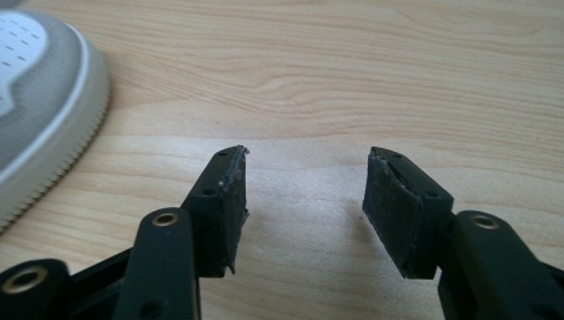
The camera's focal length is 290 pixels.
How far from the camera would you say the surface at x=304, y=16 is? A rough figure will do. 176 millimeters.
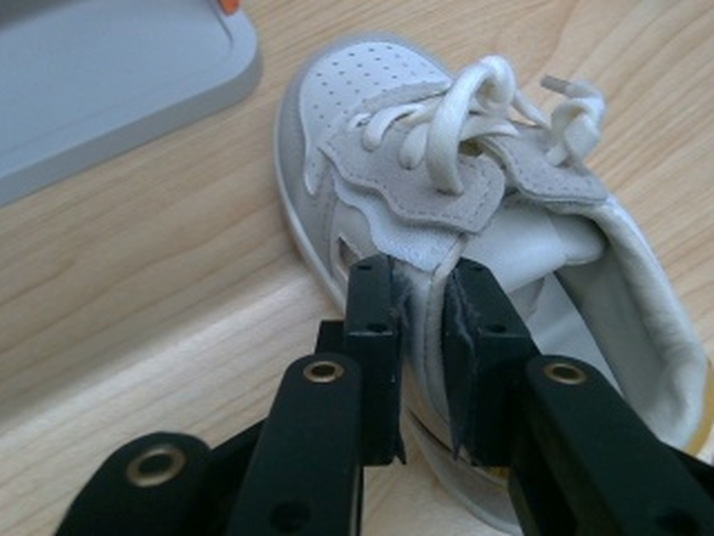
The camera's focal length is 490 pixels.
How far from the camera would you say the surface at x=550, y=324 is? A rough figure will do. 143 millimeters.
